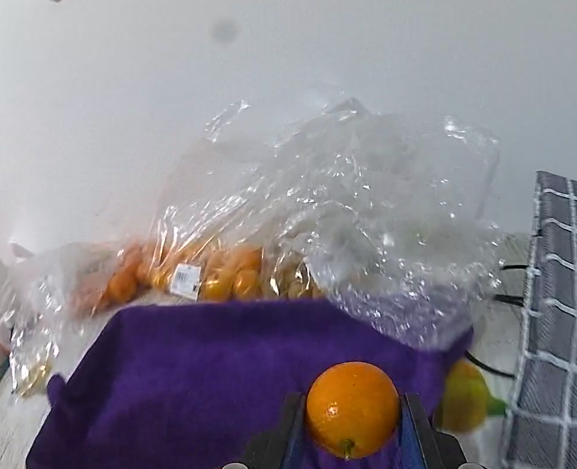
**Depth comparison between point (343, 419) and point (344, 177): which is farther? Tell me briefly.**
Probably point (344, 177).

**Tell me the distance from the viewpoint to the purple towel @ (204, 382). In cm, please. No need to be exact. Tell me briefly.**
Its depth is about 30 centimetres.

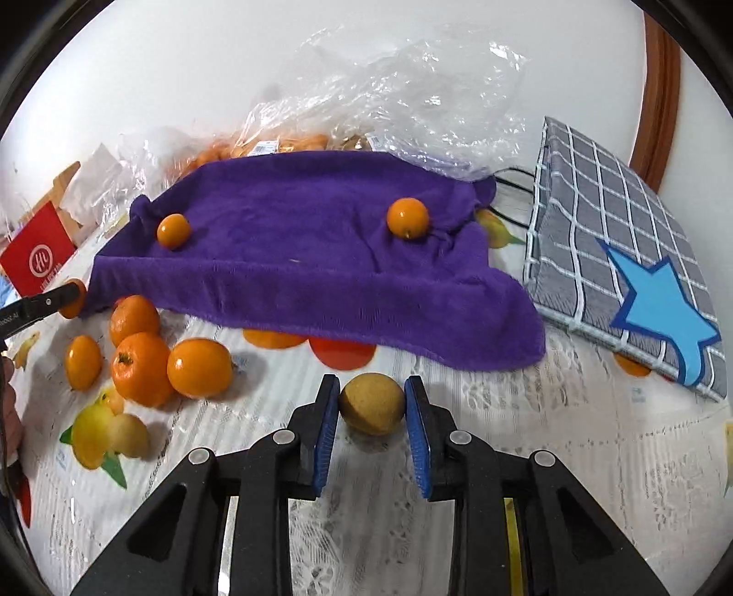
**Depth comparison between point (538, 329) and point (515, 142): which is farther? Tell me briefly.**
Probably point (515, 142).

**Tell me the distance from the viewpoint to the small yellow-brown fruit @ (372, 404). In cm, please. No need to be exact. Tell me briefly.**
Its depth is about 11 centimetres.

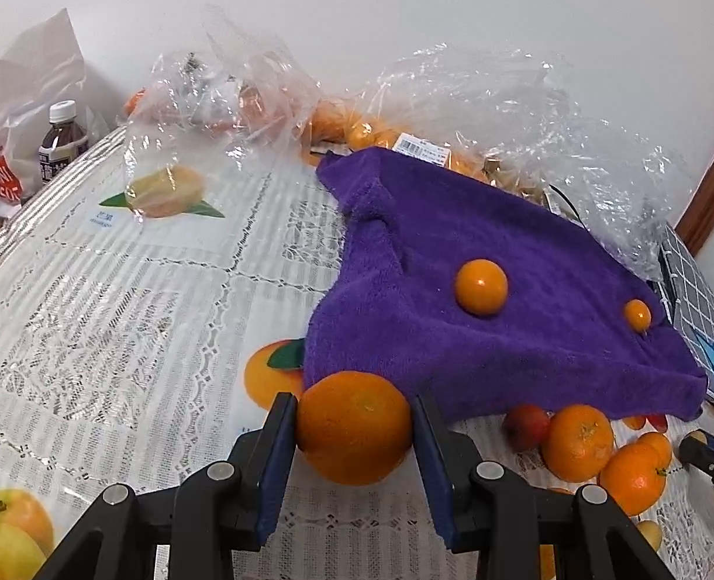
**Depth comparison between point (577, 397) and point (468, 235): which is farther? Tell me briefly.**
Probably point (468, 235).

**Tell me the distance from the viewpoint to point (580, 507). In cm, please. No need to be exact. Tell me briefly.**
Its depth is about 6 centimetres.

